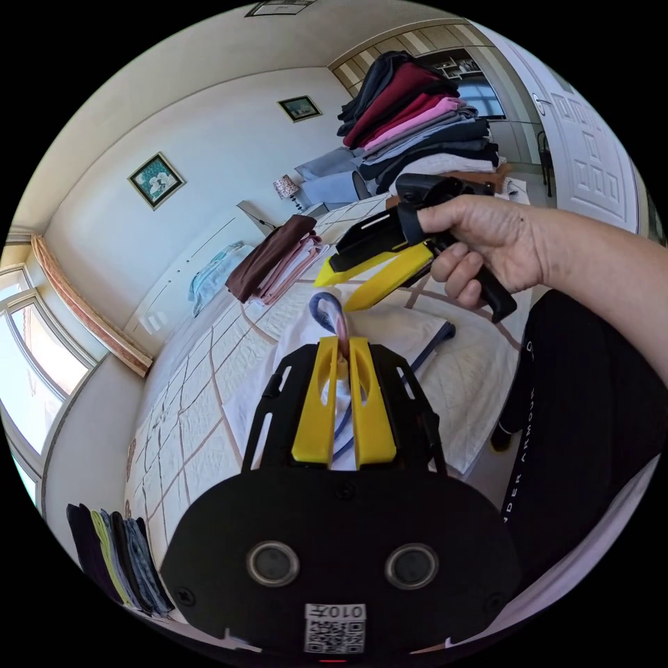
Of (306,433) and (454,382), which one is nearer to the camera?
(306,433)

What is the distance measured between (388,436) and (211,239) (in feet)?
7.575

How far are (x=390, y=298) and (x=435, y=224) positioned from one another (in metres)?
0.165

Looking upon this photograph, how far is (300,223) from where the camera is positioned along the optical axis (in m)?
0.506

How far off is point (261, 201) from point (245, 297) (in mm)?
2031

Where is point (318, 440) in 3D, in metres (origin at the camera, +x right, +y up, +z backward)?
(-0.007, -0.037, -0.066)

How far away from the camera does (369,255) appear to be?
15.5 centimetres

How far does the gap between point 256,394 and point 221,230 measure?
2.108 m

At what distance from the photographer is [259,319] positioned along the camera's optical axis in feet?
1.692

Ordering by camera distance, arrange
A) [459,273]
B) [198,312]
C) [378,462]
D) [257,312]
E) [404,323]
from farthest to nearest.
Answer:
[198,312] > [257,312] > [404,323] > [459,273] > [378,462]

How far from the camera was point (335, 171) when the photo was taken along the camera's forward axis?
1759mm

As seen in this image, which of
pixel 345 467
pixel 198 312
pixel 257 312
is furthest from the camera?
pixel 198 312

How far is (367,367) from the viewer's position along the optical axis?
0.099 metres

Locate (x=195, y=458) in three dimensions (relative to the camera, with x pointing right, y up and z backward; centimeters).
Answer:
(-29.3, -24.2, -29.5)

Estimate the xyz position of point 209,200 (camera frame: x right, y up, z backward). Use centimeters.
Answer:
(-133.8, 146.5, -145.8)

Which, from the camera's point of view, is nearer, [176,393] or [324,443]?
[324,443]

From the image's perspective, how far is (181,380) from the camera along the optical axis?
628 millimetres

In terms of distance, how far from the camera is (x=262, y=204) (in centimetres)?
177.8

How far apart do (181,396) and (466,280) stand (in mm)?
794

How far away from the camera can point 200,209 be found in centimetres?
144.7

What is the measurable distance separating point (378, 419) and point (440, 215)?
0.494 ft

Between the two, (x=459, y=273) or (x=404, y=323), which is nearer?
(x=459, y=273)

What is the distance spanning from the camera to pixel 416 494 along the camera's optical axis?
0.143 ft
